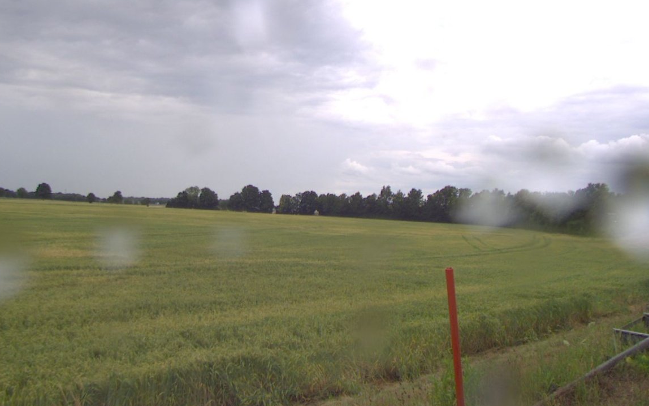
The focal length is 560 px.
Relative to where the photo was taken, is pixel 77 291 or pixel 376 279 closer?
pixel 77 291

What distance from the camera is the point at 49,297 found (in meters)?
12.7

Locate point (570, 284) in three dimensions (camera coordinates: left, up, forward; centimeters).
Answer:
(-871, -285, 2126)

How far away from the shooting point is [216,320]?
10.7m

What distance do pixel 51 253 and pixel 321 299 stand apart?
14191 millimetres

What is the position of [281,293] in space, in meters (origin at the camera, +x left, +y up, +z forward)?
(1.21, -2.42, 15.43)

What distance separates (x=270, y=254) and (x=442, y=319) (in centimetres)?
2141

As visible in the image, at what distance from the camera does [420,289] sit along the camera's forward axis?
1895 centimetres

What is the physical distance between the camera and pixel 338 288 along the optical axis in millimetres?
17179

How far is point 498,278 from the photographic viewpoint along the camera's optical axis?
975 inches

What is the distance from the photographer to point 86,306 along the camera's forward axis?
11201 millimetres

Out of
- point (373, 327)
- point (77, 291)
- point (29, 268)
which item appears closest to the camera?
point (373, 327)

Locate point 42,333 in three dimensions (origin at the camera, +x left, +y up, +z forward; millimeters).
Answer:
(4807, -2140, 9009)

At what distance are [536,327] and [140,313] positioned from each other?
30.2ft

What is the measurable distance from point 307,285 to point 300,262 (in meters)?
8.70

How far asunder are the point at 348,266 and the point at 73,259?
12023 millimetres

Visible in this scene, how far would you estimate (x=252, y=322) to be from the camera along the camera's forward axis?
10962mm

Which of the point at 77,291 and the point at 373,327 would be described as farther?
the point at 77,291

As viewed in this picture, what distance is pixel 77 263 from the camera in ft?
64.9

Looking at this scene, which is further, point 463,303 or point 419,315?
point 463,303

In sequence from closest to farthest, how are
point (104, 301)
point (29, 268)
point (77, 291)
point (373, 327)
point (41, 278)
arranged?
point (373, 327), point (104, 301), point (77, 291), point (41, 278), point (29, 268)

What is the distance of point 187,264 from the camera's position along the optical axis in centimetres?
2162

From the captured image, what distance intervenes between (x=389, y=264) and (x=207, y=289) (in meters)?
14.4
